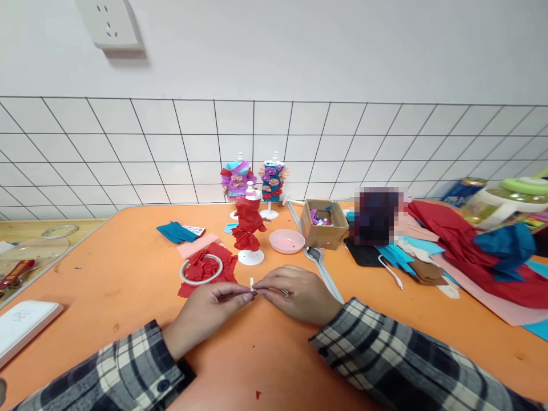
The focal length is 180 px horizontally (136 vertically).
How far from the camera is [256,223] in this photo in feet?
1.025

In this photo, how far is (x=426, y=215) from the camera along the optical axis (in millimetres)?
520

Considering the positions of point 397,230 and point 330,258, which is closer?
point 330,258

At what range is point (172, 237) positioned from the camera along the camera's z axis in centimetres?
44.5

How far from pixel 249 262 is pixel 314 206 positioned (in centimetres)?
27.7

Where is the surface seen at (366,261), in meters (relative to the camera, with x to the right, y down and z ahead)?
(0.210, 0.171, 0.436)

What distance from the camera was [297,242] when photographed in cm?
47.3

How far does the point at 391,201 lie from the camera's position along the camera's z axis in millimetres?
434

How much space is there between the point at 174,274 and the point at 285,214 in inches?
15.52

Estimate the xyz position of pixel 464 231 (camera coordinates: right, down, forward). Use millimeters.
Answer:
(425, 79, 454)

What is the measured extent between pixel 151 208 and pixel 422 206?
825mm

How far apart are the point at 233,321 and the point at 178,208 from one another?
45.6 cm

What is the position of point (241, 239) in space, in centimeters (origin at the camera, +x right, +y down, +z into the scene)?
(-6.2, 8.2, 32.2)

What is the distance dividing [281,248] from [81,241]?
1.723 ft

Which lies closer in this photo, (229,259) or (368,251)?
(229,259)

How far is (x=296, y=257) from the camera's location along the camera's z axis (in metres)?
0.430

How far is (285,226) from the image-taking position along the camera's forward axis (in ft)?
1.804

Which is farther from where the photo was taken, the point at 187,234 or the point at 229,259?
the point at 187,234

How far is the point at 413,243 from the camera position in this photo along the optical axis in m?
0.472

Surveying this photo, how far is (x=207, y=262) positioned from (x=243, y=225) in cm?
17.2

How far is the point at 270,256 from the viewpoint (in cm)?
42.6
